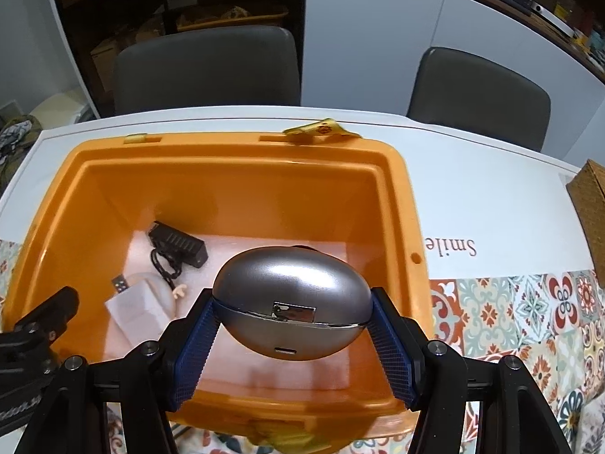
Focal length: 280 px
**So in this shot, is the flat white USB hub right or left of the silver egg-shaped case at 293,299?
a: left
b: right**
a

**Assuming the silver egg-shaped case at 293,299 stays put, should the open orange bin at 397,200 be carried down or up in the picture to reach it?
a: up
b: down**
b

**When the open orange bin at 397,200 is moved to the flat white USB hub, does it go right or left in the photo?
a: right
b: left**
b

**camera-relative depth of the open orange bin at 397,200 versus the silver egg-shaped case at 293,299: farther or closer?
a: farther
b: closer**
a

**Based on the photo, is the silver egg-shaped case at 293,299 narrow enough to grip with fingers that open to 0.026 m?
a: Yes
b: No**
b

**compared to the flat white USB hub, is the silver egg-shaped case at 293,299 closer to or farther from the camera?
a: closer
b: farther**
a

**For reaching the flat white USB hub, does the open orange bin at 397,200 go up or down in the picture?
a: up
b: down**
b

